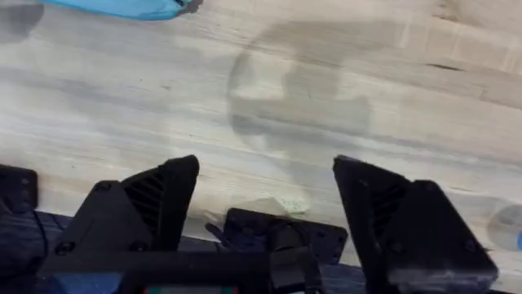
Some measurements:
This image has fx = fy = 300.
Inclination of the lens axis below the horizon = 71 deg
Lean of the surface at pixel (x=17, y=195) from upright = 89 deg
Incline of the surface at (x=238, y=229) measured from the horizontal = 17 deg
